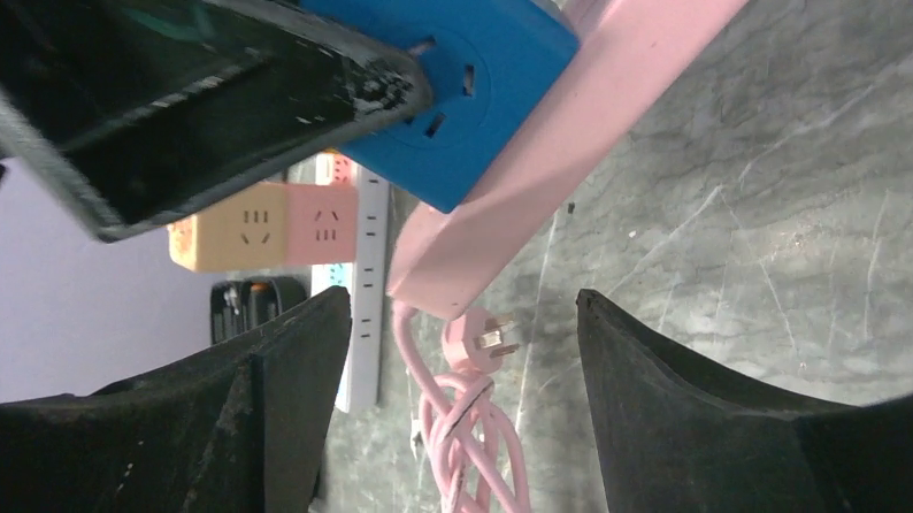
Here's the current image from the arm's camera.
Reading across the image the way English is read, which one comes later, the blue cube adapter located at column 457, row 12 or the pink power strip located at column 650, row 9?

The pink power strip

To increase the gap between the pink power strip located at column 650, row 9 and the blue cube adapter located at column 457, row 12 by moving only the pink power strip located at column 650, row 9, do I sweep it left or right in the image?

Right

